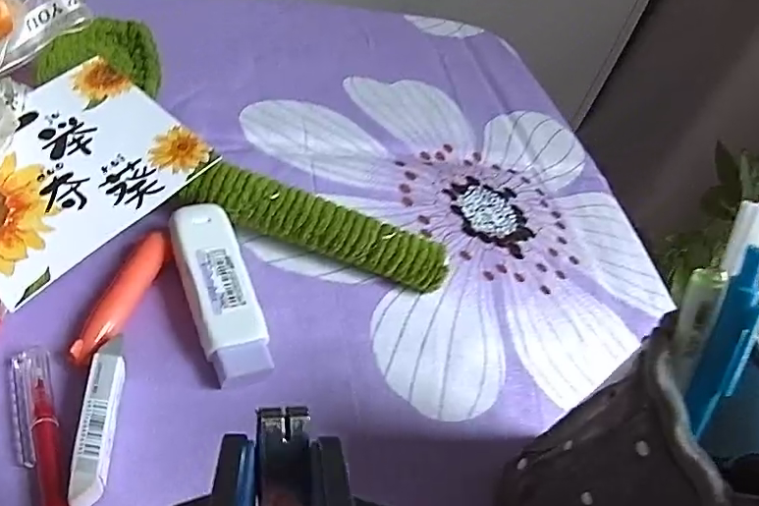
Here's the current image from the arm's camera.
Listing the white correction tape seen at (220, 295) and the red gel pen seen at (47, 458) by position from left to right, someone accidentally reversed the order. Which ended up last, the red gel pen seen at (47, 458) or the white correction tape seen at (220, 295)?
The red gel pen.
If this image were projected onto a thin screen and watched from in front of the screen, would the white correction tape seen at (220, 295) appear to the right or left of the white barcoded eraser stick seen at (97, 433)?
Right.
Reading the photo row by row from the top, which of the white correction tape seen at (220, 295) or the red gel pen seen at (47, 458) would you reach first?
The white correction tape.
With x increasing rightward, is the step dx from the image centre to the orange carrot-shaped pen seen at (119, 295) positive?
No.
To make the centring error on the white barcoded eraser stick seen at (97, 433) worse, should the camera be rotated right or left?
Right.
